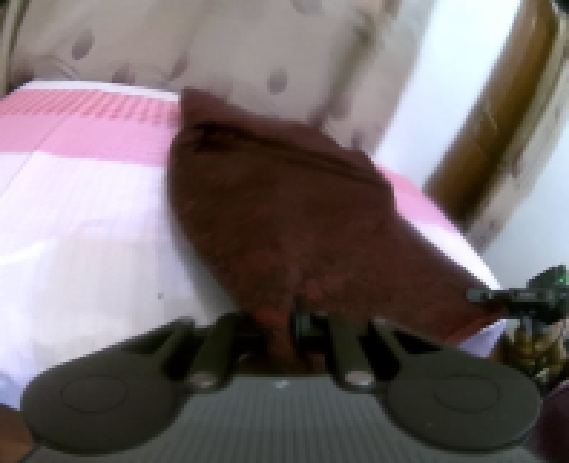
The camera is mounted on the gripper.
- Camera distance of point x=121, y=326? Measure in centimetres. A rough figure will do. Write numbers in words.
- Fourteen centimetres.
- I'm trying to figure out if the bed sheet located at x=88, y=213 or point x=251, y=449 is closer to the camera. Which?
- Point x=251, y=449.
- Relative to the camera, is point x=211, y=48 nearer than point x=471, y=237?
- Yes.
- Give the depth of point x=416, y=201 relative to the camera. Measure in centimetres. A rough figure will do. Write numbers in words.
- Fifty-nine centimetres.
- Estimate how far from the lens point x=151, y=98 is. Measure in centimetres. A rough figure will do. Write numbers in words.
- Forty-two centimetres.
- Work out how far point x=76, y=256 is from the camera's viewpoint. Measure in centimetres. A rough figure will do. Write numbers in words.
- Fifteen centimetres.
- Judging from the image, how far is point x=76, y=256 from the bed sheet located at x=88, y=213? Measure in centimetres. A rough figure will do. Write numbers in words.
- Five centimetres.
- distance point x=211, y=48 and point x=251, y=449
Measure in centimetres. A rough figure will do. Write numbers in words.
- Sixty-five centimetres.
